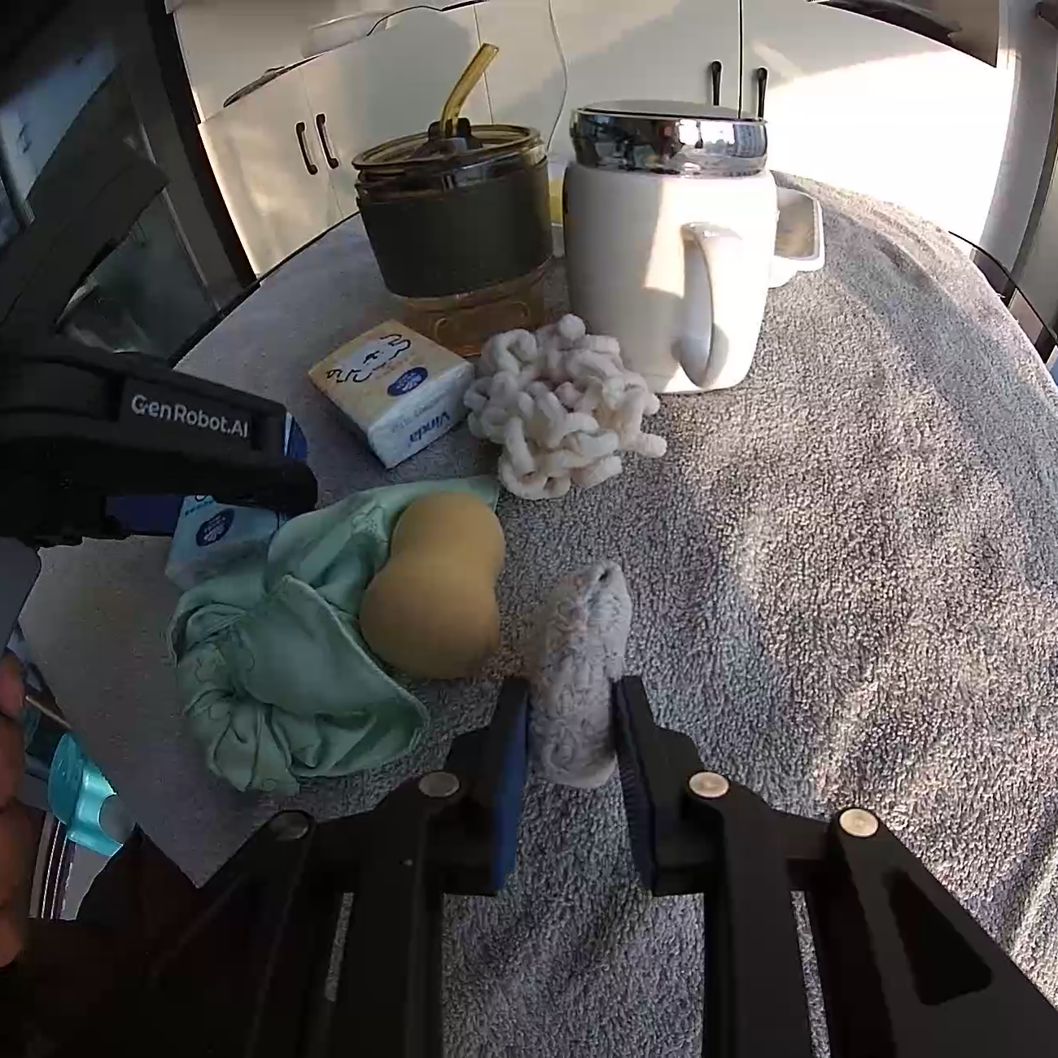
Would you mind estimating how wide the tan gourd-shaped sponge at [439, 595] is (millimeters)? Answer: 35 mm, roughly.
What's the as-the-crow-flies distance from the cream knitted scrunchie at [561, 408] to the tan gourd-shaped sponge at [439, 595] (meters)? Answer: That's roughly 0.072 m.
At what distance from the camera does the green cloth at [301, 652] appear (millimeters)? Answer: About 101 mm.
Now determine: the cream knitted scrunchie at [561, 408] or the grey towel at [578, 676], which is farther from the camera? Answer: Probably the cream knitted scrunchie.
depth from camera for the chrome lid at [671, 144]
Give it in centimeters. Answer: I'd estimate 11.9 cm.
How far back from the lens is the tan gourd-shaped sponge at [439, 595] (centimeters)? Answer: Roughly 12.7 cm from the viewpoint.
